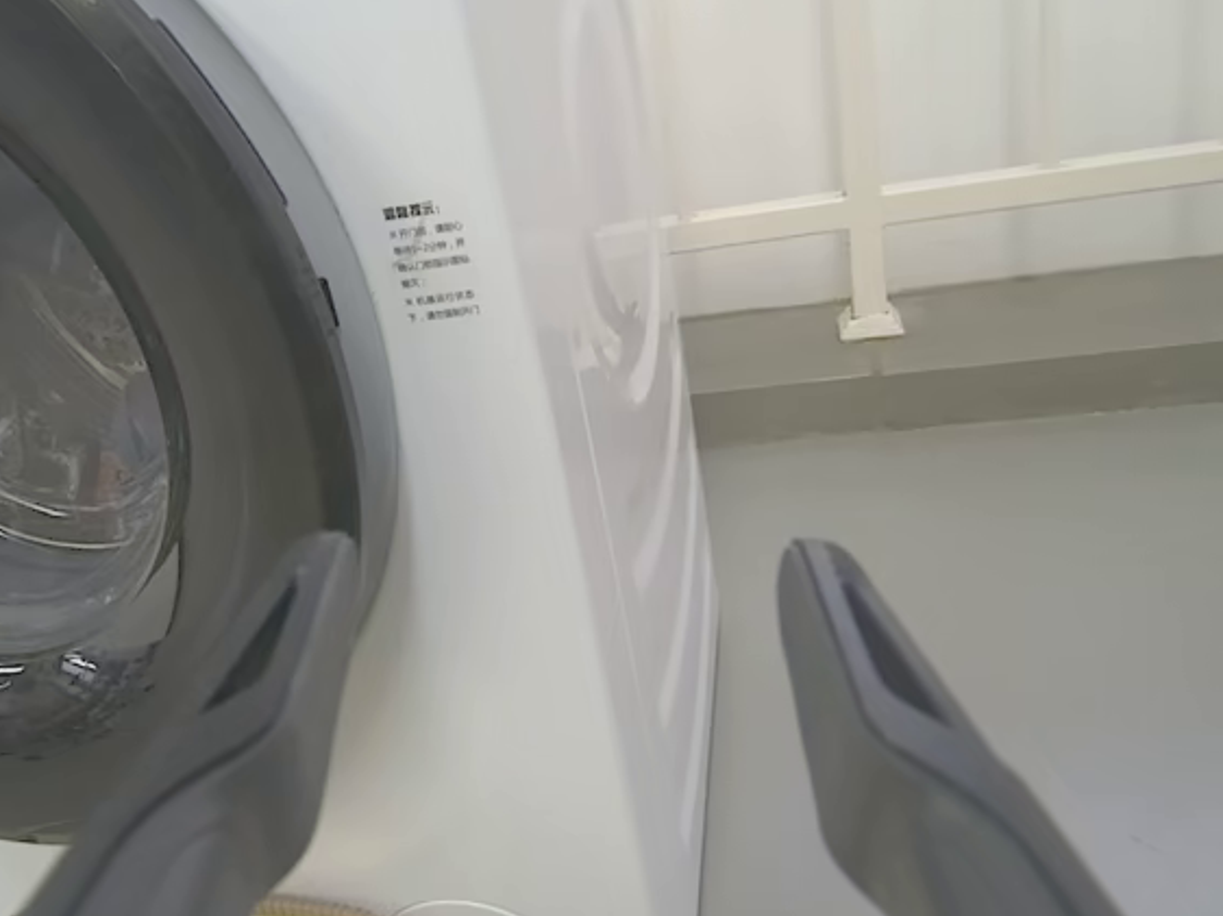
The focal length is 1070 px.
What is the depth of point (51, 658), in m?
0.497
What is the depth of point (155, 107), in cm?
34.0
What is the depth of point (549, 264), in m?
0.428
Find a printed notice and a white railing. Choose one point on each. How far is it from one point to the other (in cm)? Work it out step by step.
Printed notice: at (436, 283), depth ≈ 39.5 cm
White railing: at (860, 207), depth ≈ 110.8 cm
Offset in the image plane ≈ 40.6 cm
Depth offset = 110.8 - 39.5 = 71.3 cm
Distance = √(offset in the image plane² + depth offset²) = √(40.6² + 71.3²) = 82.0 cm
